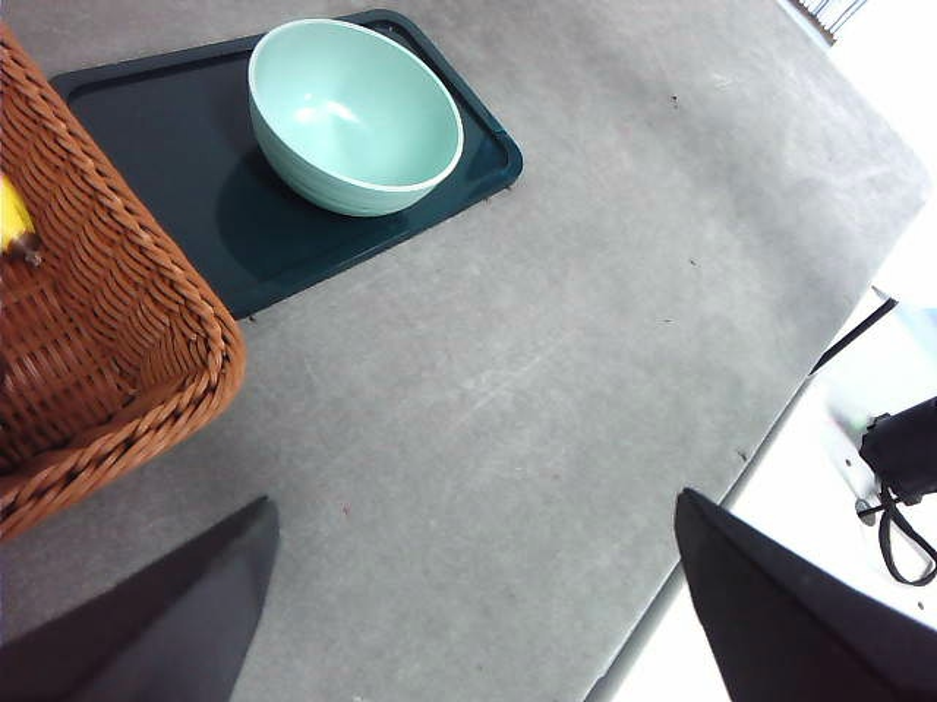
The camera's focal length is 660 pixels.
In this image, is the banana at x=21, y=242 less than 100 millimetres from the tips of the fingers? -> no
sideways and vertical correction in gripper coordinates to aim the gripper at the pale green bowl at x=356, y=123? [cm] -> You'd move 8 centimetres to the left and 6 centimetres up.
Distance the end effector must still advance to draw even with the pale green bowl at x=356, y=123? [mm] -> Roughly 346 millimetres ahead of the tips.
